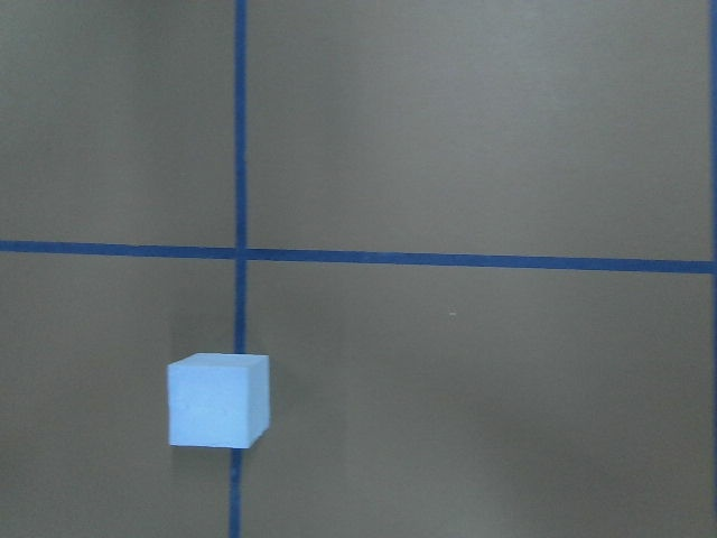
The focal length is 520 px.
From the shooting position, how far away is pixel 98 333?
40.7cm

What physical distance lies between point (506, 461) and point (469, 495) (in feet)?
0.123

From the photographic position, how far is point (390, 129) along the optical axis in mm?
399

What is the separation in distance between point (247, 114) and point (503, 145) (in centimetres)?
20.0

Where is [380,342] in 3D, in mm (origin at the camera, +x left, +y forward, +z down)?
(-16, 392, 57)

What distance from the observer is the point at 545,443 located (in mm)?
380

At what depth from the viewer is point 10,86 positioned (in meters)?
0.422

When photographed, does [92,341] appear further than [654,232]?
Yes

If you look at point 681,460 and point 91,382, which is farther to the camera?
point 91,382

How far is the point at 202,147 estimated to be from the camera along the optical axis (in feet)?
1.339

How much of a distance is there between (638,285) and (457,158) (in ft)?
0.533

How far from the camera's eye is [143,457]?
40.0 centimetres

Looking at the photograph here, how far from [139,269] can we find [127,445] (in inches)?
5.40

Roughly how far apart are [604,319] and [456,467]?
0.155 meters

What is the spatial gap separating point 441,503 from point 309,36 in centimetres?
37.1

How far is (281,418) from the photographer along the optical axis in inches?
15.54

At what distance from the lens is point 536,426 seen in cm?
38.1

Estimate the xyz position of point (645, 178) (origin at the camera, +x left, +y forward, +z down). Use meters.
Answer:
(-0.213, 0.383, -0.066)

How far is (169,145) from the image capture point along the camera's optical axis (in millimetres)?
410

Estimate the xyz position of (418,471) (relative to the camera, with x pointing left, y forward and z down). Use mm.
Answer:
(-44, 385, 152)

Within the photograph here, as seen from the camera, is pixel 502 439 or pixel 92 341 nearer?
pixel 502 439
